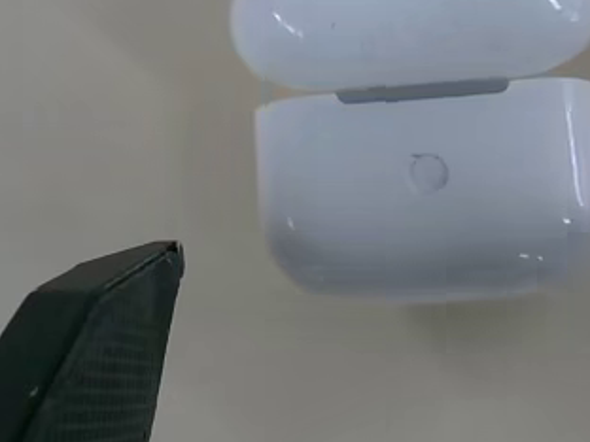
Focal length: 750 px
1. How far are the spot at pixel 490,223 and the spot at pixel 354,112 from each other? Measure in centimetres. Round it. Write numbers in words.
two centimetres
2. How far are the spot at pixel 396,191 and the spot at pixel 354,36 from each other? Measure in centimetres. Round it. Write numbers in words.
two centimetres
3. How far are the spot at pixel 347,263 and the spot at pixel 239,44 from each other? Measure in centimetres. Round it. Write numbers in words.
three centimetres
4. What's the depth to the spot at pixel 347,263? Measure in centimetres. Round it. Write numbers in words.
nine centimetres
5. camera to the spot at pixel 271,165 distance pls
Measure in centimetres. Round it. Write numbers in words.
ten centimetres
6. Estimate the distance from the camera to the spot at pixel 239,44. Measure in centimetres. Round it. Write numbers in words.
nine centimetres
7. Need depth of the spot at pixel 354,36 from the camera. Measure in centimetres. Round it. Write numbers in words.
nine centimetres
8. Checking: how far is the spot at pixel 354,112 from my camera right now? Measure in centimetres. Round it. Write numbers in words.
nine centimetres
